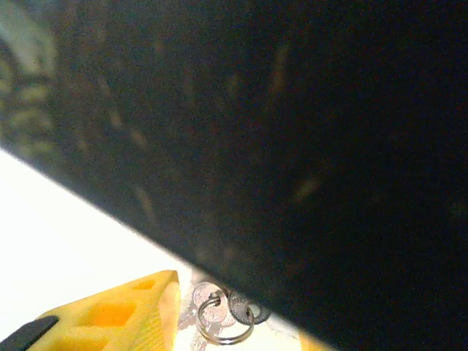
fingertips → the key seen at (219,318): 27 mm.
